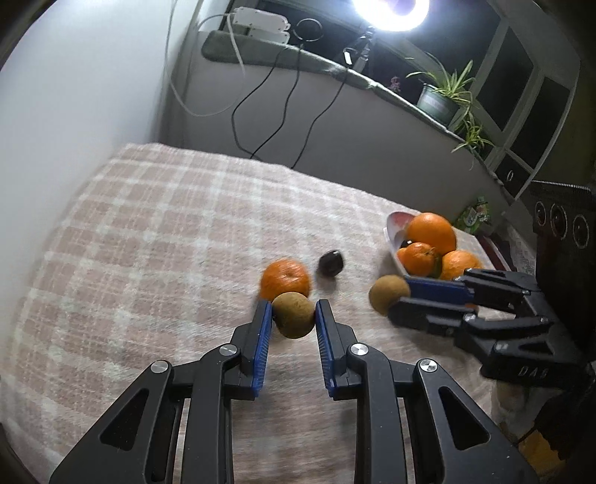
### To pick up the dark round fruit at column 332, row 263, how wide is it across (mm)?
That'd be about 25 mm.

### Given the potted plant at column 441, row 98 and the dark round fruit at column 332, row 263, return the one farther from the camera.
The potted plant is farther.

